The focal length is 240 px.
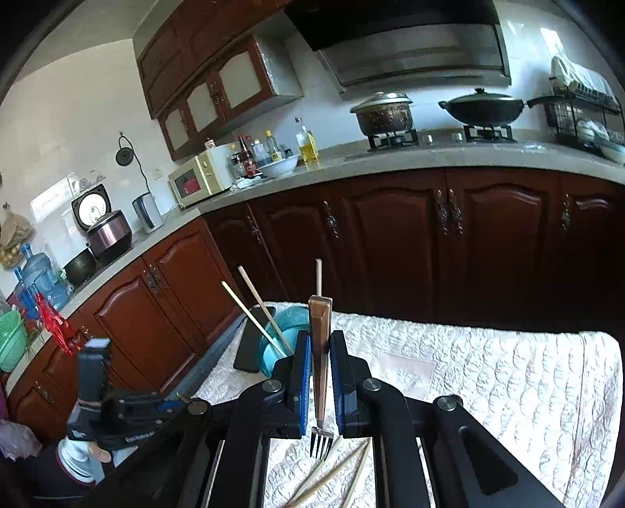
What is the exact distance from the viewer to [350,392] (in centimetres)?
7.5

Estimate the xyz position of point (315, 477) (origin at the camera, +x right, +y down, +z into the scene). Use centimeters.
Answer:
(0.0, 28.7, 25.9)

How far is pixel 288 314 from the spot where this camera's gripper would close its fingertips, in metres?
0.27

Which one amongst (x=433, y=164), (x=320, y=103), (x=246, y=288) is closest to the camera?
(x=433, y=164)

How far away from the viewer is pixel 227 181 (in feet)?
4.31

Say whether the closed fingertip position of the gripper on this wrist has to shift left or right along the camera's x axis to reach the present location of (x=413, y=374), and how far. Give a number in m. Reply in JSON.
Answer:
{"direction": "right", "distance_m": 0.160}

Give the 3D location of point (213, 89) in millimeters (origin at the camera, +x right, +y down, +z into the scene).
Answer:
(-585, -1078, 974)

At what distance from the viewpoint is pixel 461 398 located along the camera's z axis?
278mm

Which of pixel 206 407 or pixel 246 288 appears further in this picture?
pixel 246 288

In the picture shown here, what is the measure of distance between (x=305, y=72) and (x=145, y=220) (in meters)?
1.23

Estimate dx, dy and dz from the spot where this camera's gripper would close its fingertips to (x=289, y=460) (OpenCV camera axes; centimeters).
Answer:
(-4.0, 24.4, 16.3)

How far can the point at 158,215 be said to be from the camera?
1.16m

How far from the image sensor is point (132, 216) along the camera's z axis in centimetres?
126.2

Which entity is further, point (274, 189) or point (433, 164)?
point (274, 189)

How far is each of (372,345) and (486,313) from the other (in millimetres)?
669

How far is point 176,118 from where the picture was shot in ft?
3.94

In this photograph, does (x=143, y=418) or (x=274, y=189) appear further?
(x=274, y=189)

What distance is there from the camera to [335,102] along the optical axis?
3.423 feet

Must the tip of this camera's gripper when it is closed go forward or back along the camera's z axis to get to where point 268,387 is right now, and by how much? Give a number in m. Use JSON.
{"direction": "back", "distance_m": 0.051}

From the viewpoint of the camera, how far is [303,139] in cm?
107.8

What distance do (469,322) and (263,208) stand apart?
0.99 m

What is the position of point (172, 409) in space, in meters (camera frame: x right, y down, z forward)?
(-0.161, 0.149, 0.209)

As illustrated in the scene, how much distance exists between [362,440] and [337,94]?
4.636ft

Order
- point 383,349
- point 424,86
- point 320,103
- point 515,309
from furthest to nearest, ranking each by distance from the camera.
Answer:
point 320,103
point 424,86
point 515,309
point 383,349

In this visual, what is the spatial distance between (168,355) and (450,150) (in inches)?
58.92

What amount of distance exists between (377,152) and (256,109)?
0.80m

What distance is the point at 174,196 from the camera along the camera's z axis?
5.001ft
